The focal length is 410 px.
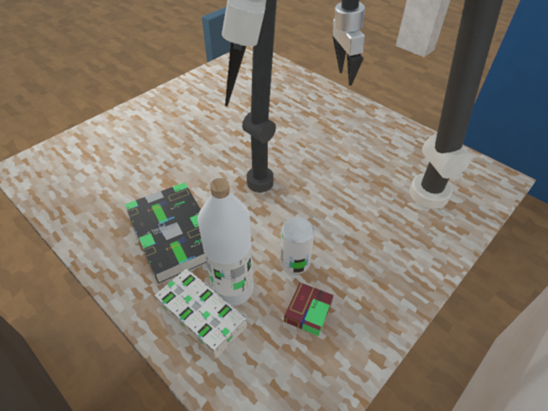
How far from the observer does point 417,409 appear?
1.387 m

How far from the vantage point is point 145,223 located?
939mm

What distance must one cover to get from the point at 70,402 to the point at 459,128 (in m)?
1.461

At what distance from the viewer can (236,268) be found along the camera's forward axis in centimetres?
74.5

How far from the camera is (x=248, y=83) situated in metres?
1.395

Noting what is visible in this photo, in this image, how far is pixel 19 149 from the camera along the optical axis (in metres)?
2.249

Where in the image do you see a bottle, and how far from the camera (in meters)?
(227, 243), 0.682 meters

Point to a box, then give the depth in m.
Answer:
(201, 312), 0.791 m

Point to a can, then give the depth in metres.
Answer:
(296, 245), 0.810 metres

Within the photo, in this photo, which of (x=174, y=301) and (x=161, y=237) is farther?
(x=161, y=237)

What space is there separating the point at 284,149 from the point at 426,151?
391mm

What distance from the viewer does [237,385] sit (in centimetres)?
73.9

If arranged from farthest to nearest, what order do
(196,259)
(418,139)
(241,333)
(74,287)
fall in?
1. (74,287)
2. (418,139)
3. (196,259)
4. (241,333)

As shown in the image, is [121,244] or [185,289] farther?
[121,244]

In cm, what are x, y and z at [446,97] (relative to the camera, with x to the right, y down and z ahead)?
(34.7, -21.8, 82.4)

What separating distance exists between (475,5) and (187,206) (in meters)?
0.697

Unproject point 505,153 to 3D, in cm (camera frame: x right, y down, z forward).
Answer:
(114.2, -25.5, 202.3)

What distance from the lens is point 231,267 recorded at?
73.8 centimetres

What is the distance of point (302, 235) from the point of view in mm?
812

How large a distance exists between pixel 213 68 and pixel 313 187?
662mm
